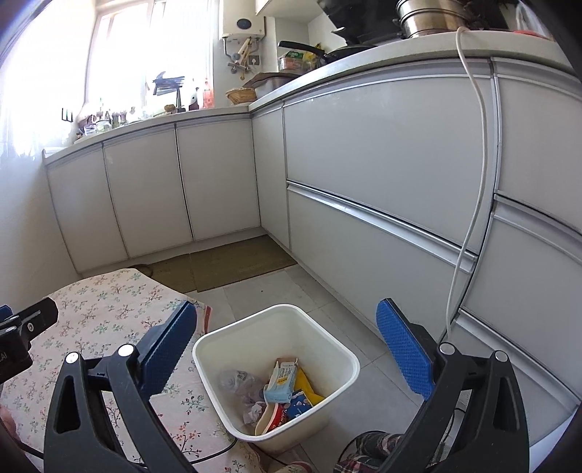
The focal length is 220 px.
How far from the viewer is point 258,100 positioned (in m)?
0.88

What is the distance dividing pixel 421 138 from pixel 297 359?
530mm

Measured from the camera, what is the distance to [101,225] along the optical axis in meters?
0.88

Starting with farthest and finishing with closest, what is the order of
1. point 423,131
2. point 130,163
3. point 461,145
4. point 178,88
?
point 178,88
point 130,163
point 423,131
point 461,145

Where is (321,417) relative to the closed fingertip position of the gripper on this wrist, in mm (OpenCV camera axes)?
(60, 276, 173)

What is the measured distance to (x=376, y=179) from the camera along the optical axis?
454 mm

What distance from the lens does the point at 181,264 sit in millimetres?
1112

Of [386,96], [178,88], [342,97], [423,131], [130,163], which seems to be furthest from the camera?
[178,88]

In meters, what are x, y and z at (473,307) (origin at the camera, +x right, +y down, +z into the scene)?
(0.333, 0.120, 0.282)

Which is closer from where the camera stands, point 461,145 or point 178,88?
point 461,145

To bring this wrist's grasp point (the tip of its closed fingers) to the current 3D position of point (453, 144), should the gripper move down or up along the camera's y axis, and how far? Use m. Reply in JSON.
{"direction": "up", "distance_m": 0.192}

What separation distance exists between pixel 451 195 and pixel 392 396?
49.9cm

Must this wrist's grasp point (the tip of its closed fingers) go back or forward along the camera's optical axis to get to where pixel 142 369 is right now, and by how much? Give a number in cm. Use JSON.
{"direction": "back", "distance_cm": 7.2}

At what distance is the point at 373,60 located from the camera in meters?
0.32

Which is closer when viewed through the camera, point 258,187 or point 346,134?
point 346,134

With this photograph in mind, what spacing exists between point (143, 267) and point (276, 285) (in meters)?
0.79

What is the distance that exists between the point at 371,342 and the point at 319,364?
298 millimetres

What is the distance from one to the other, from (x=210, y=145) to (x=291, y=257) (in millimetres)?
710

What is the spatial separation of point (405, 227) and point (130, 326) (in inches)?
24.13

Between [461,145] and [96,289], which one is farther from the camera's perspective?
[96,289]

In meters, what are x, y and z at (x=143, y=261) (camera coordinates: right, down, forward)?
(-0.811, 0.117, 1.085)

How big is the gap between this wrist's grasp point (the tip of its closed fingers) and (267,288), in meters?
0.81

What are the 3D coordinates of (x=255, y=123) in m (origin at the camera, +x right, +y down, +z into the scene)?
(-0.160, -0.598, 1.027)

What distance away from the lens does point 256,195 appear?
1238mm

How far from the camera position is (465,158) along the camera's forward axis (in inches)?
9.90

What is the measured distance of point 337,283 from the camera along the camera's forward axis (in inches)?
27.80

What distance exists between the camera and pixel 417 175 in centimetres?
35.2
